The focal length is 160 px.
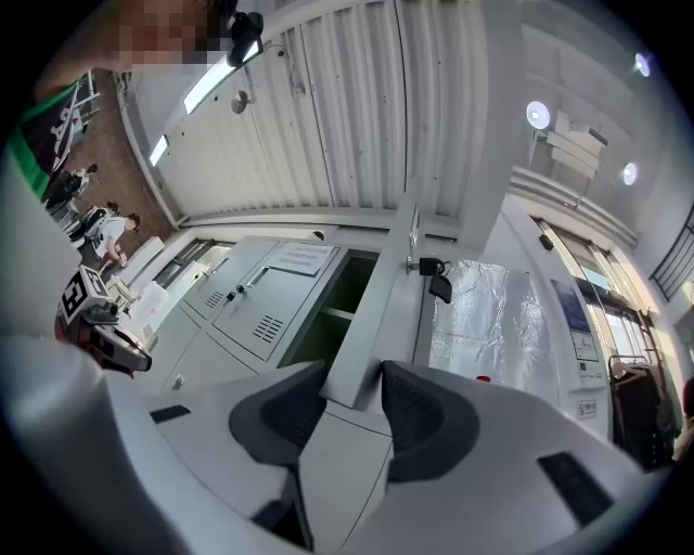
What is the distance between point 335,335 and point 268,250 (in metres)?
0.435

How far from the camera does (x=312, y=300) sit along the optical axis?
0.425 meters

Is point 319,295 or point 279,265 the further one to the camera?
point 279,265

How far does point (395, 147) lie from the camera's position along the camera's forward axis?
1076mm

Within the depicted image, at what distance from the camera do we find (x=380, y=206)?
4.925 feet

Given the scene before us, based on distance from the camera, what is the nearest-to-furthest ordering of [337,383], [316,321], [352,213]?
[337,383]
[316,321]
[352,213]

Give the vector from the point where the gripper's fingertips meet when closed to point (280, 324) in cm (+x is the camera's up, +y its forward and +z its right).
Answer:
(-5.7, 27.9, -17.0)

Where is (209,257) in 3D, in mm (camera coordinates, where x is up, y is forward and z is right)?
(415, 2358, -2492)

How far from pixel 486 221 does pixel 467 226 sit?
0.144 meters

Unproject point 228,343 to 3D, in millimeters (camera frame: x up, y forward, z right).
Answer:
(-165, 360, -325)

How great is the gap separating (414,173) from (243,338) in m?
1.552

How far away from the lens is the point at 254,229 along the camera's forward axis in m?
1.956

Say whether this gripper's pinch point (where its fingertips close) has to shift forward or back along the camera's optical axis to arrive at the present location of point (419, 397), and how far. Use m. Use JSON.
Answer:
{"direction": "back", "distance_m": 0.043}

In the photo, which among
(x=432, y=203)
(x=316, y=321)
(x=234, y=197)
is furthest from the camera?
(x=234, y=197)

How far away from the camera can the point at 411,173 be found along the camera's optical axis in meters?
1.182

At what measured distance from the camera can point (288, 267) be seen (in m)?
0.533

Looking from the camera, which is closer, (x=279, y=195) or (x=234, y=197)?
(x=279, y=195)

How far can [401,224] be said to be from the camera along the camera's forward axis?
0.505 feet

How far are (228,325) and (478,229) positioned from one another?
1.566 meters

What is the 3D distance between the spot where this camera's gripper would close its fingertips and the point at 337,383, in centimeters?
2.0

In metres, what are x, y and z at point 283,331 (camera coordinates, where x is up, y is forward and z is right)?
(-0.122, 0.372, -0.163)

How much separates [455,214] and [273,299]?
1563 millimetres

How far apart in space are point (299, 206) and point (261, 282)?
5.359 ft

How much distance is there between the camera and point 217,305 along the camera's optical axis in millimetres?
458

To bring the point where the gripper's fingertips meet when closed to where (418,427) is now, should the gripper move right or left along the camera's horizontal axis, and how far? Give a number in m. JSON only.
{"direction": "right", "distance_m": 0.040}

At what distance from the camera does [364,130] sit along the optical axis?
104.3 cm
